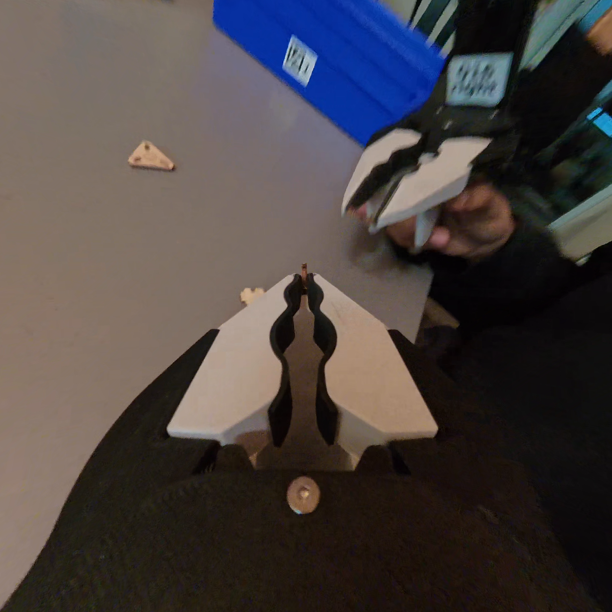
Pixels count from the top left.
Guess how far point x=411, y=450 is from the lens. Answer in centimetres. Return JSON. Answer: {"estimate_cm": 6.1}
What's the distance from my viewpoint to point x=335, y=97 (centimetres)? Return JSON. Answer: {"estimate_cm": 35.7}
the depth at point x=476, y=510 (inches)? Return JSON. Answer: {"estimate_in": 2.0}
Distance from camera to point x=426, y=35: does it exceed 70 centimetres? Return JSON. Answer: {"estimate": true}
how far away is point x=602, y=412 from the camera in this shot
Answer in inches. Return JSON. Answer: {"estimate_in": 6.7}
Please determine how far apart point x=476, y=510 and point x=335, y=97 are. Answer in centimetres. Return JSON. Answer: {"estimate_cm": 43.2}
